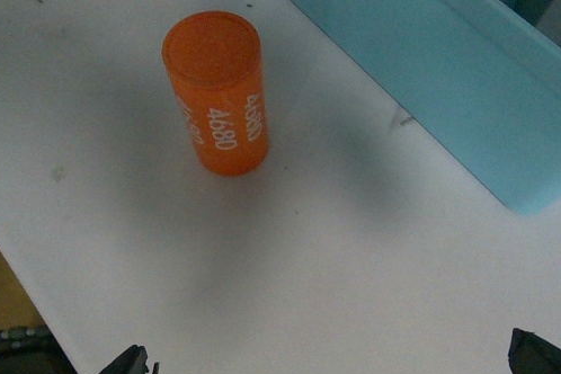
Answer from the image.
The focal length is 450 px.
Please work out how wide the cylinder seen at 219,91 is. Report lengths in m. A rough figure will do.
Best guess: 0.04 m.
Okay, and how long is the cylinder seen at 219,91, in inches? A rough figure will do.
Approximately 4 in.
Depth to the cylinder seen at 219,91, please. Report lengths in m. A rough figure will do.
I'd say 0.20 m.
